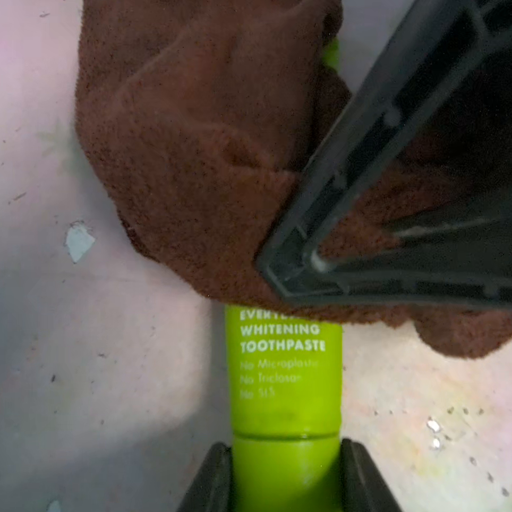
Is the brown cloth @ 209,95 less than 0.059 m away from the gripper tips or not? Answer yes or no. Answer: no
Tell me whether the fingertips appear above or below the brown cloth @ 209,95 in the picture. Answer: below
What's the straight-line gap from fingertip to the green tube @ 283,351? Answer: about 0.027 m
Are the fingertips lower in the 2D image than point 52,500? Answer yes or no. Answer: no
